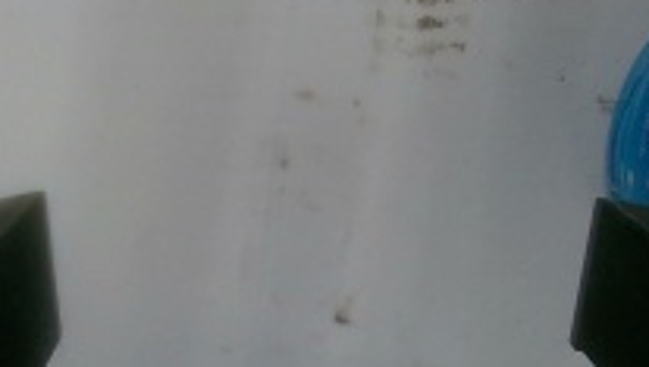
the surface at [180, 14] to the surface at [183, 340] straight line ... 15cm
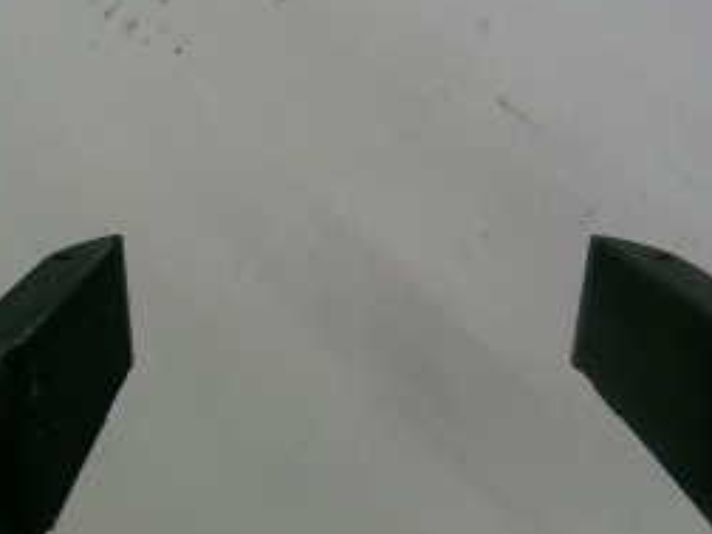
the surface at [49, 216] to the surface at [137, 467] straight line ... 9cm
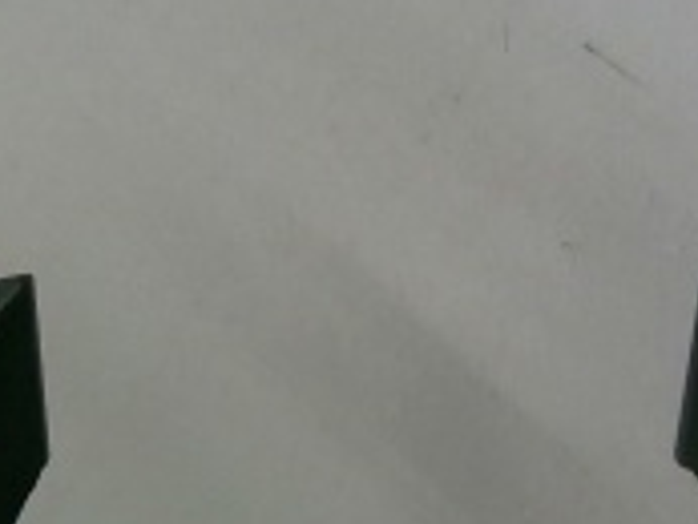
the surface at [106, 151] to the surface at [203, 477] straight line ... 8cm
